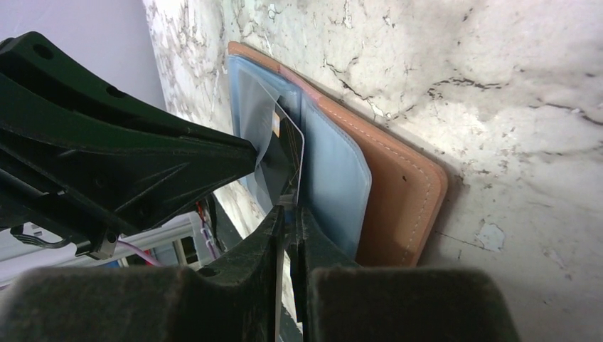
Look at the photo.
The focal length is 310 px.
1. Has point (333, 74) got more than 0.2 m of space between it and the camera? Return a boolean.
False
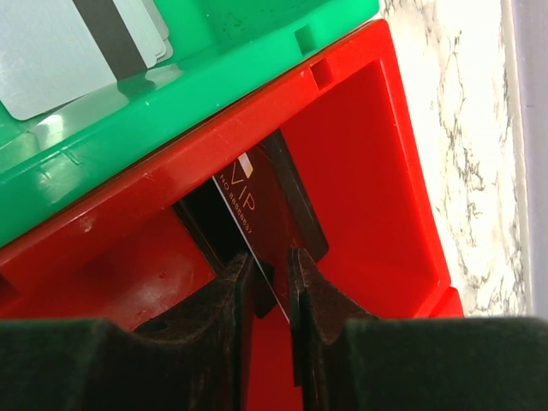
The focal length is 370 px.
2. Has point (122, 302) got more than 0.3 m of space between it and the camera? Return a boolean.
False
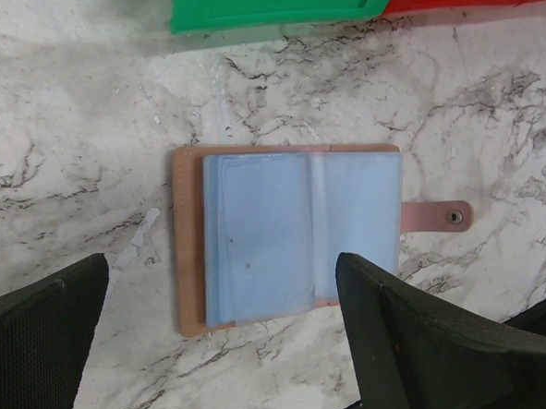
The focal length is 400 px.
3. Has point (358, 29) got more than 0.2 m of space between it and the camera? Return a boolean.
True
